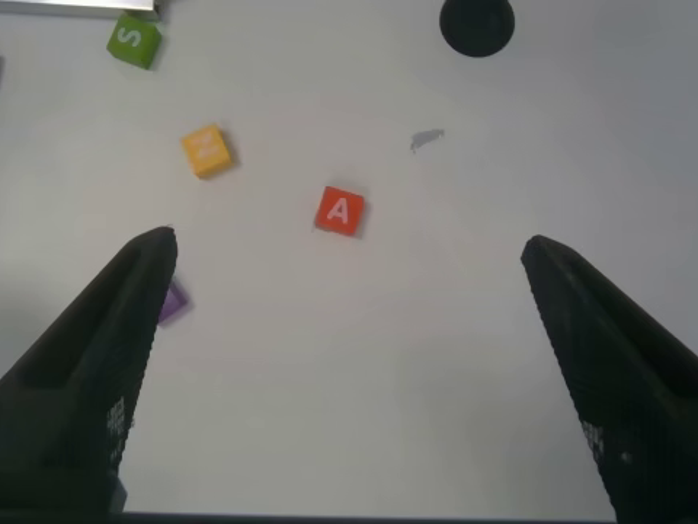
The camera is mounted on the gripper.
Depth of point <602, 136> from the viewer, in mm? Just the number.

381

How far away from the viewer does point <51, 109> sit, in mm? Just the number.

349

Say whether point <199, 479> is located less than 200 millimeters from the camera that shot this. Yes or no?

no

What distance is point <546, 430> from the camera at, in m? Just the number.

0.359

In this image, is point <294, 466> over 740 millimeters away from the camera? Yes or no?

no

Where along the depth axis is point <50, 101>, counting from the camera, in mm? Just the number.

349

